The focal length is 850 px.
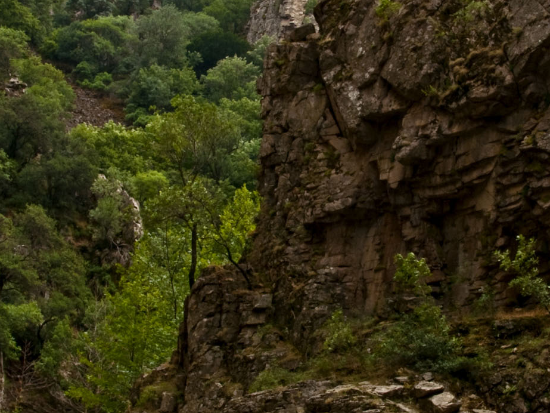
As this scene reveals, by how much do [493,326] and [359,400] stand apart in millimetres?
4756

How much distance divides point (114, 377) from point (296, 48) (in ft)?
57.3

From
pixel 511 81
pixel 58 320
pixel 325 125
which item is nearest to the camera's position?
pixel 511 81

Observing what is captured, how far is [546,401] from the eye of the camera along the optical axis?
68.4 feet

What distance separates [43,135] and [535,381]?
54.5m

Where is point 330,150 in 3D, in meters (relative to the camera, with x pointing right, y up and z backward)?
(2.07, 2.06, -30.83)

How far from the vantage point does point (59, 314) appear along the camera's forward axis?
183 feet

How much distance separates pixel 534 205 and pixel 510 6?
672 cm

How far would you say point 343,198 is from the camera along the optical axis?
96.1 ft

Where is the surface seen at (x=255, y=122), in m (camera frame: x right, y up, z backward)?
(-1.51, 6.92, -69.54)

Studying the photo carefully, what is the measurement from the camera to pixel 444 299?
2639cm

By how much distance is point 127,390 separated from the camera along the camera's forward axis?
38463 millimetres

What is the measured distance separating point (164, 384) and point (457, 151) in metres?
13.5

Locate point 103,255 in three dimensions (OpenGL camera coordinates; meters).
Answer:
(-12.95, -3.65, -65.99)

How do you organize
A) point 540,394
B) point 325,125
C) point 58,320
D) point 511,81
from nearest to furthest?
point 540,394
point 511,81
point 325,125
point 58,320

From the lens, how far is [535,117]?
25.7m

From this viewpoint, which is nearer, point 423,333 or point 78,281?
point 423,333

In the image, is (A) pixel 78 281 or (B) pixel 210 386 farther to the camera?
(A) pixel 78 281

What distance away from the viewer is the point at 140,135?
61833 mm

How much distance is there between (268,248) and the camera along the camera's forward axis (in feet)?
104

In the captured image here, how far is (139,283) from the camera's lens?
42219 mm

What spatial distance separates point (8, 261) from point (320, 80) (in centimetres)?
3072

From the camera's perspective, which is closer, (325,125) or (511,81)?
(511,81)
